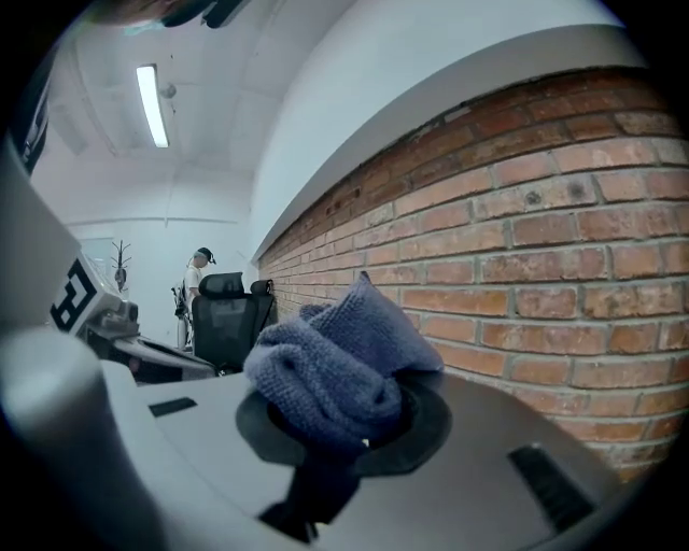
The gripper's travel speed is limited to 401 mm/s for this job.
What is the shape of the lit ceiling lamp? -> A long, narrow rectangle
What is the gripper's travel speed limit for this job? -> The gripper's travel speed is limited to 401 mm/s.
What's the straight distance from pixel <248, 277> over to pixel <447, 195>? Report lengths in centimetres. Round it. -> About 297 centimeters.
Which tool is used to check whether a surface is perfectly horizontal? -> A spirit level
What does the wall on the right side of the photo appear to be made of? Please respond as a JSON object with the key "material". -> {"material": "brick"}
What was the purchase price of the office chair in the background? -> The price of the chair cannot be determined from the photo.
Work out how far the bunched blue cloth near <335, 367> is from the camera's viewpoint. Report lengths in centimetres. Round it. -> About 7 centimeters.
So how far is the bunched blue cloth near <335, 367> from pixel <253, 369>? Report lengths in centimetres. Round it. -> About 4 centimeters.
